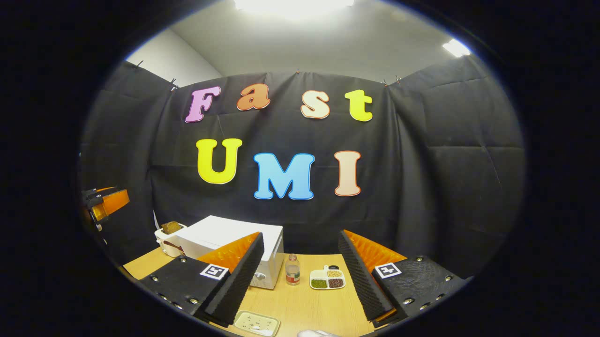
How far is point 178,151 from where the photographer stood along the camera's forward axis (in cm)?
77.6

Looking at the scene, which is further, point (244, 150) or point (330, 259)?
point (244, 150)

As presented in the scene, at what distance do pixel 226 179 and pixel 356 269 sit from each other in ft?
2.908

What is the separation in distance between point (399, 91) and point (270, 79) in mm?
918

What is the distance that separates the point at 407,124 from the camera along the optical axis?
0.710 metres

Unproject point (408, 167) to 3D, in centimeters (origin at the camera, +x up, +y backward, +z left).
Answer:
(2.7, -69.1, -60.6)

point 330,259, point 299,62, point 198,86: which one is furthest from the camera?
point 299,62

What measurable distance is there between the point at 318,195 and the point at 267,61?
2.128 meters

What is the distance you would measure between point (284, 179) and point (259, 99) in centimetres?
59.9

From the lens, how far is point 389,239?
74.5cm

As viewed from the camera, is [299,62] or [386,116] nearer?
[386,116]

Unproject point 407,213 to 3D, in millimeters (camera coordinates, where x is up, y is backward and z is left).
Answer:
(-255, -635, -580)

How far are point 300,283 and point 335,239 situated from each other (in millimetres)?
414

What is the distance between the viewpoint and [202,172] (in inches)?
31.83

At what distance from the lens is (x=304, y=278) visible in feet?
1.682

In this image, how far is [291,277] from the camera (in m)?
0.450

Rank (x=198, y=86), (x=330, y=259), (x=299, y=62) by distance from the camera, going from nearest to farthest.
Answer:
(x=330, y=259) → (x=198, y=86) → (x=299, y=62)

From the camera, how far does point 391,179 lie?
2.644 feet

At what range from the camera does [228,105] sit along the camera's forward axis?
2.706ft

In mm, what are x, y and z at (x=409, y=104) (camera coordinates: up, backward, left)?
(490, -672, -691)

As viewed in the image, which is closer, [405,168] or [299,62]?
[405,168]

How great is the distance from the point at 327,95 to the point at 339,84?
151 mm

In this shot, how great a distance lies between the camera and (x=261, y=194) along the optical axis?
835mm
